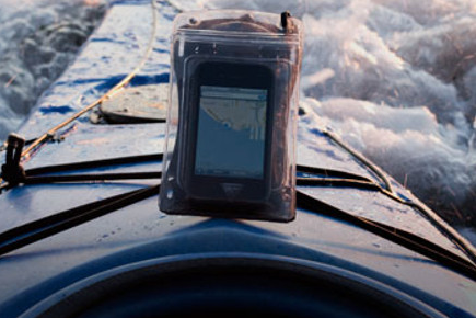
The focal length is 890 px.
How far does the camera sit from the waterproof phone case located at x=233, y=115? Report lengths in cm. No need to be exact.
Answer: It's 72 cm away.
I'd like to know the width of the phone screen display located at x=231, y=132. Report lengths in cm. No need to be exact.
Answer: I'd put it at 6 cm.
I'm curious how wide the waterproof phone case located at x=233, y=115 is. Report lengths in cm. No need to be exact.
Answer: About 10 cm.
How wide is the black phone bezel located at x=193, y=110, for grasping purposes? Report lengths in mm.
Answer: Just about 70 mm.
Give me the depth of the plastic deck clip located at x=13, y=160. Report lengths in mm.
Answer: 857 mm.
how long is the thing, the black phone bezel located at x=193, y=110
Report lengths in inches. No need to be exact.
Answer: I'd say 4 in.
